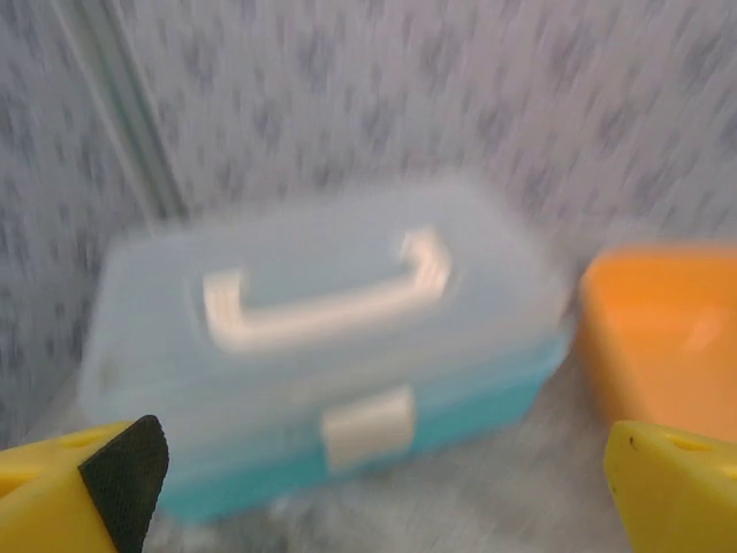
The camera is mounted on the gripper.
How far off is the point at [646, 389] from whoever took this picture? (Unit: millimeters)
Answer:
327 mm.
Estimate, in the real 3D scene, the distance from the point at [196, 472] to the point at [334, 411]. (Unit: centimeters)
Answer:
7.4 cm.
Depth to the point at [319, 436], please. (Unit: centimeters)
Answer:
23.1 cm.
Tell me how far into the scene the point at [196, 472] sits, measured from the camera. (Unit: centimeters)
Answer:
22.2 cm.
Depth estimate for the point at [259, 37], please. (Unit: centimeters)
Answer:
41.9 cm.
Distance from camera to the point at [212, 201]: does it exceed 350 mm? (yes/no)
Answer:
Yes.
